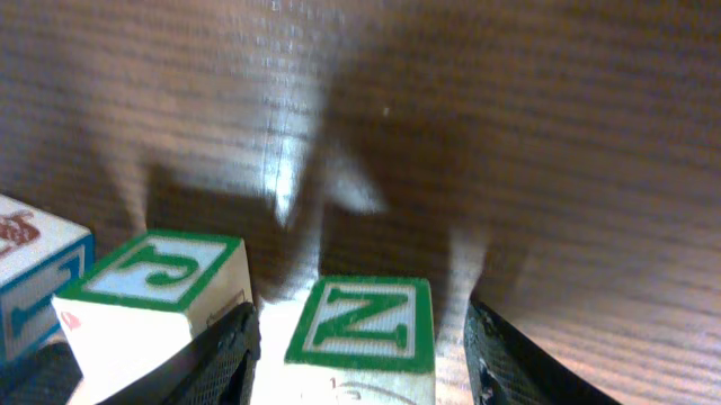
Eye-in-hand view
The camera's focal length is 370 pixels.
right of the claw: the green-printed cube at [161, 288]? No
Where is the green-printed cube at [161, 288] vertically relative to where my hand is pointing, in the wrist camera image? Up: 0.021m
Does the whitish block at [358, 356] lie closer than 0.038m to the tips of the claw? Yes
